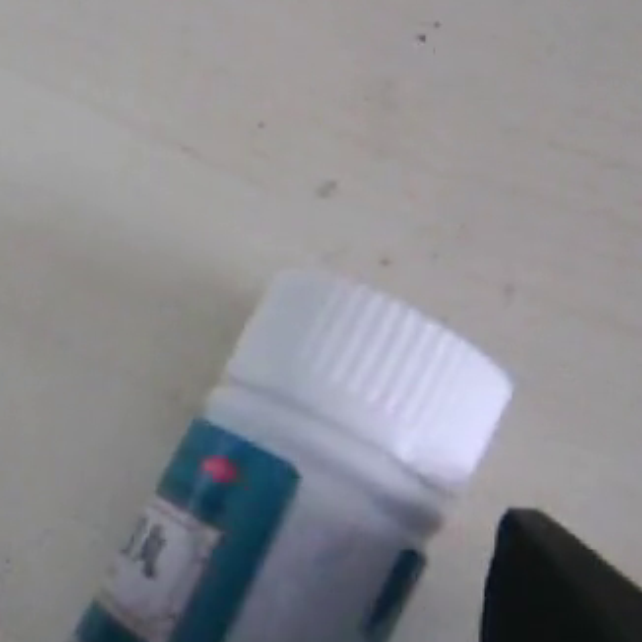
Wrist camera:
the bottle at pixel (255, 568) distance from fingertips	15 mm
